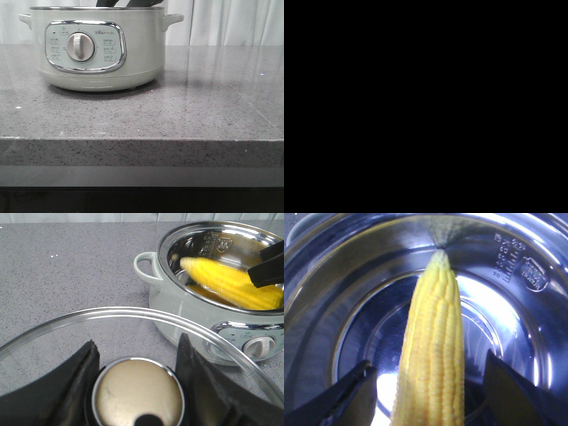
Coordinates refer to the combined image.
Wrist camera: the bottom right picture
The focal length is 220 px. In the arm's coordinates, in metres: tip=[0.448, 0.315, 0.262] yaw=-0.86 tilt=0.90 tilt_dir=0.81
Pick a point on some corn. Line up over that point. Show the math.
Corn: pixel (433, 346)
Going straight down, the gripper lands at: (430, 376)
Offset right in the image ≈ 0.002 m
Offset up in the image ≈ 0.016 m
Image right, in the arm's axes = (cos(yaw), sin(yaw)) = (cos(-0.86), sin(-0.86)) = (0.652, -0.758)
Image up, in the arm's axes = (-sin(yaw), cos(yaw)) = (0.758, 0.652)
Move = offset right · image right + offset up · image up = 0.002 · (0.652, -0.758) + 0.016 · (0.758, 0.652) = (0.013, 0.009) m
Target = tip + move = (0.448, 0.315) + (0.013, 0.009) = (0.461, 0.324) m
Distance to move = √(0.013² + 0.009²) = 0.016 m
Lined up before moving (within 0.02 m)? 0.016 < 0.02, so yes
